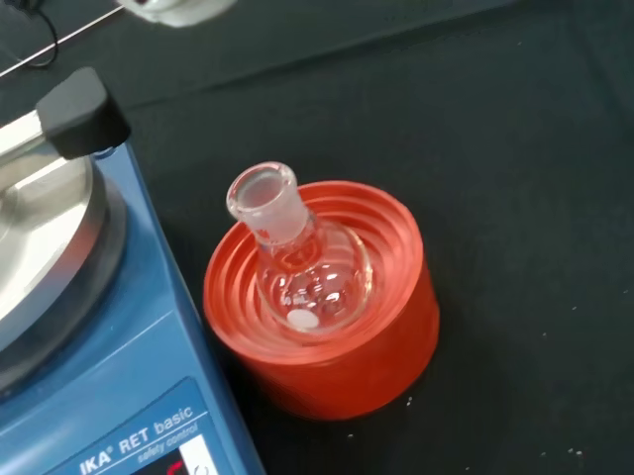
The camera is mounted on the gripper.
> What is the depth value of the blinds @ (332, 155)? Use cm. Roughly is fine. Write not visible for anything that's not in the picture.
not visible
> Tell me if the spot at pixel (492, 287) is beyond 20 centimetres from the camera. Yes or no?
Yes.
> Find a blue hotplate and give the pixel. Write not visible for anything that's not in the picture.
(89, 386)
